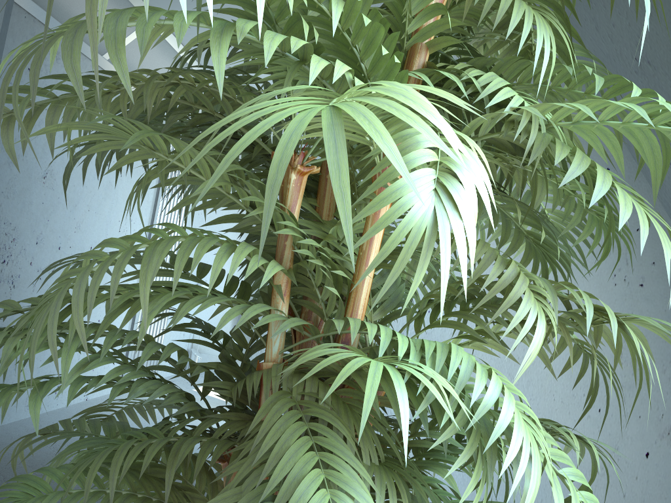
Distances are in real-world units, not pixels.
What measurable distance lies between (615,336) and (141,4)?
194cm

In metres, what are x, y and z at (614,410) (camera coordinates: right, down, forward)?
(0.81, 0.46, 1.69)

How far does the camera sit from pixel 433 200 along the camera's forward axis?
0.43 meters

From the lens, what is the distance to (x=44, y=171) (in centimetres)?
201

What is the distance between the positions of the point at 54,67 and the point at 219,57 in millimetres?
1887

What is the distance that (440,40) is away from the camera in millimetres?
685

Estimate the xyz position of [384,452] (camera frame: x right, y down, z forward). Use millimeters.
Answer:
(54, 220, 637)

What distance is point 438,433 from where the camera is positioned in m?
0.74

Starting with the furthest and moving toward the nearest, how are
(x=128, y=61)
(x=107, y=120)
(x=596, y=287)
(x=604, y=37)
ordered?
(x=128, y=61), (x=596, y=287), (x=604, y=37), (x=107, y=120)

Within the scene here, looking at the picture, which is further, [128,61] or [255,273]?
[128,61]

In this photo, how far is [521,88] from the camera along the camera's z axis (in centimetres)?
79

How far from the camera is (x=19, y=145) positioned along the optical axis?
2.04 metres

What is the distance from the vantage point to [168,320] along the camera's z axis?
1.91 meters

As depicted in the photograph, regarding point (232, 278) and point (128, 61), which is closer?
point (232, 278)

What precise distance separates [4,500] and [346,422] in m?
0.36

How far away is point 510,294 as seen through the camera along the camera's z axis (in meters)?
0.62

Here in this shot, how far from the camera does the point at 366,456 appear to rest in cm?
60

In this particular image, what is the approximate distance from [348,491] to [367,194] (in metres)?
0.27

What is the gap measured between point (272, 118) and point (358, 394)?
44cm

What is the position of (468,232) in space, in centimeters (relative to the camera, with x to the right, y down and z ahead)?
(10, -1, 42)

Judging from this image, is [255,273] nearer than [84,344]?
No

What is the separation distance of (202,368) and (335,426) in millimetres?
227

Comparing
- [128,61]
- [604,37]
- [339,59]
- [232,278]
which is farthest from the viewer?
[128,61]
